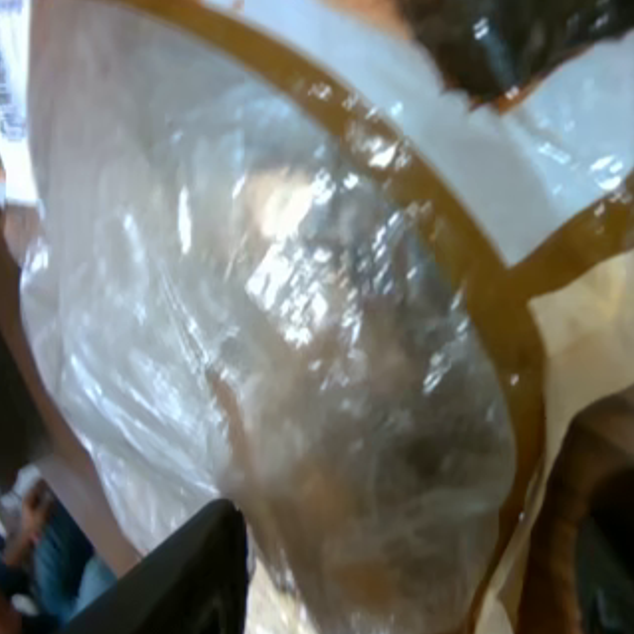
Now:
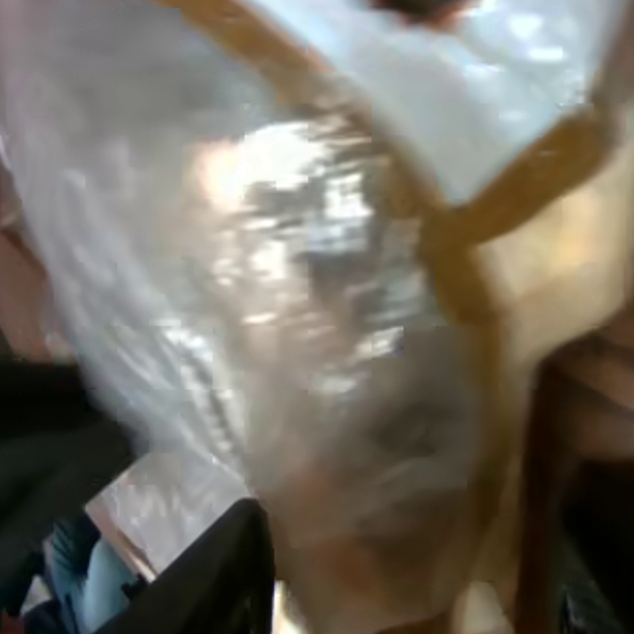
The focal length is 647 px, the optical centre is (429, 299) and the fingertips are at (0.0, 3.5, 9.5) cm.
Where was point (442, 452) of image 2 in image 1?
[473, 483]
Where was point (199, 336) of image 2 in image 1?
[230, 375]
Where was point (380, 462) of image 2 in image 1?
[409, 489]
